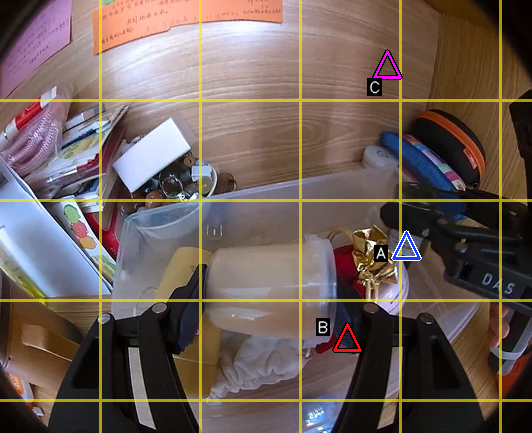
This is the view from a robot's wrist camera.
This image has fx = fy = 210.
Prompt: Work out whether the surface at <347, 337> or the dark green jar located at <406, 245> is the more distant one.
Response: the dark green jar located at <406, 245>

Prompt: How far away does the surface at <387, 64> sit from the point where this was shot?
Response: 8.1 inches

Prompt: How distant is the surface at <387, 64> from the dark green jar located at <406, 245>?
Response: 11.0 inches

